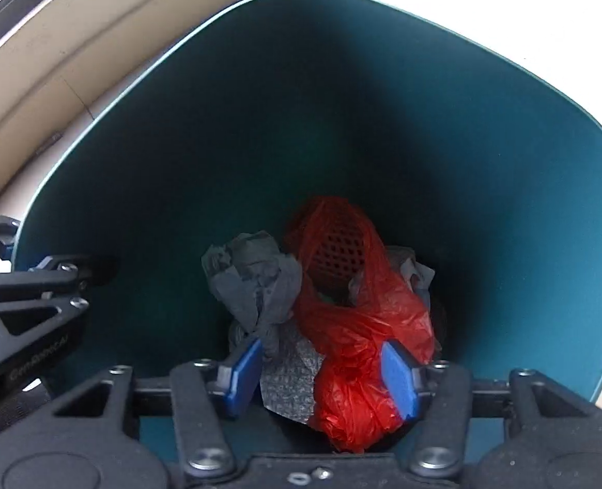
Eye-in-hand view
How far back from the lens is the surface at <104, 321>? Roughly is fine. Answer in a sentence.
The surface at <104, 321> sits 224mm from the camera.
Who's farther from the camera here, the surface at <74, 25> or the surface at <165, 162>? Answer in a sentence.
Of the pair the surface at <74, 25> and the surface at <165, 162>, the one farther out is the surface at <74, 25>.
does the camera sit more than 970mm from the surface at <16, 124>
Return a boolean.
False
Tell me the distance from the camera to the surface at <443, 421>. Roughly is fine. Answer in a sentence.
The distance between the camera and the surface at <443, 421> comes out to 66mm.
Depth of the surface at <35, 285> from the viewer? Roughly is fine. Answer in a sentence.
Along the camera's viewing axis, the surface at <35, 285> is 153mm out.
Camera-to-surface at <186, 115> range? Roughly is fine. Answer in a sentence.
The surface at <186, 115> is at a depth of 209mm.
What's the as-the-crow-flies distance from the surface at <74, 25> to the surface at <104, 321>? Roughly is fine. Answer in a sentence.
Measured point to point, the surface at <74, 25> and the surface at <104, 321> are 533mm apart.
